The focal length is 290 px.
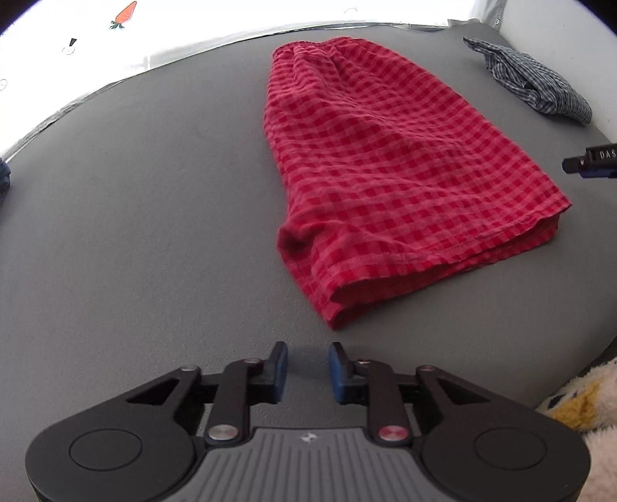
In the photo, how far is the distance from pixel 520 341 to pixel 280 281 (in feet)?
0.637

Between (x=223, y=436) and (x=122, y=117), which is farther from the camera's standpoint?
(x=122, y=117)

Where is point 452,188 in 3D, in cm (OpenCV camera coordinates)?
(13.0, -8.2, 22.6)

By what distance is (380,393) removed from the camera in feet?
0.259

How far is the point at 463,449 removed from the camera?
0.049 m

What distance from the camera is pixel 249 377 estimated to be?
0.093 metres

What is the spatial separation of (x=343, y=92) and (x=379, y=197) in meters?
0.165

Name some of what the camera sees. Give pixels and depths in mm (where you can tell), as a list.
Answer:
- red checked shorts (390, 162): 233 mm
- grey table (135, 231): 227 mm
- fluffy rug (586, 416)

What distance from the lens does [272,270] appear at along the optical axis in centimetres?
20.7

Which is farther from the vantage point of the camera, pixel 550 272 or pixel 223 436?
pixel 550 272

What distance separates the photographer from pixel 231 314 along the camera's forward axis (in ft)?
0.635

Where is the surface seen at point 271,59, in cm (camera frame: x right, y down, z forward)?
(-6.3, -37.1, 37.3)

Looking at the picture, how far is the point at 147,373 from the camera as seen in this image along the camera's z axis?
176 millimetres

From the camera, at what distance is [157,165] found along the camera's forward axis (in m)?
0.263

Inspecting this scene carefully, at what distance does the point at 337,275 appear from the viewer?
6.36 inches

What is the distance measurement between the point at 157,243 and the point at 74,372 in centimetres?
13.7

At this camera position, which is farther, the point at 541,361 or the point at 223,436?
the point at 541,361

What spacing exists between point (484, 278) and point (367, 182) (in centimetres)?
12.2
